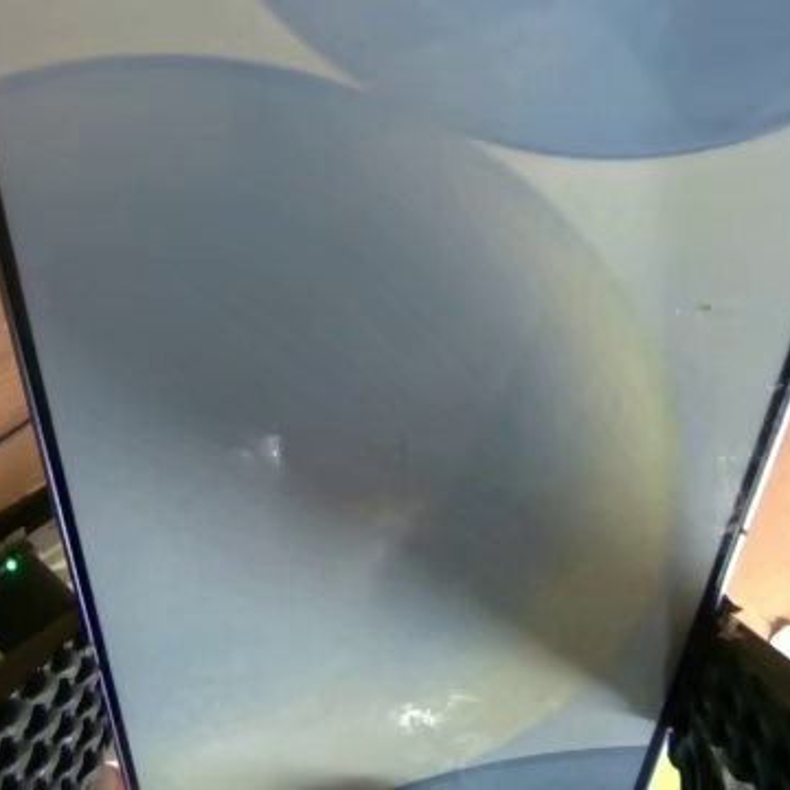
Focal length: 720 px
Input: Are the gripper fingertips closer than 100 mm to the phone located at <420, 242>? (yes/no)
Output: Yes
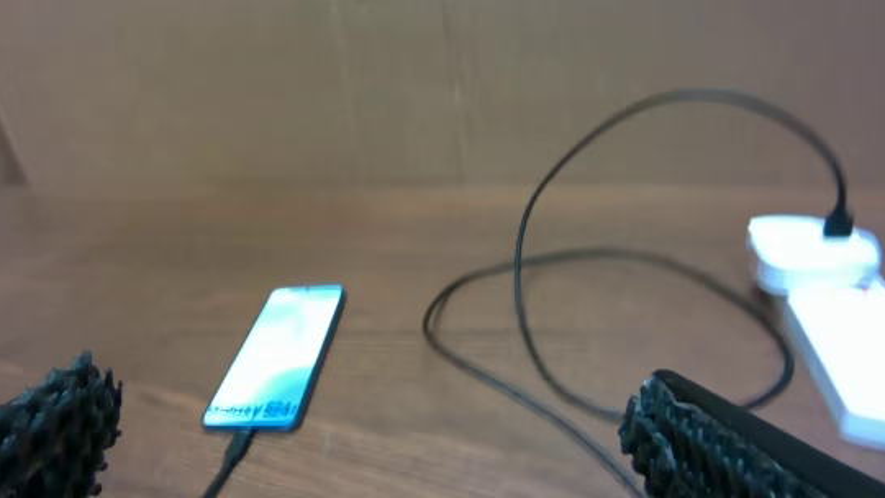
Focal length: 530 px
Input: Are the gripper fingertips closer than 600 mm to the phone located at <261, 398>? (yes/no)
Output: Yes
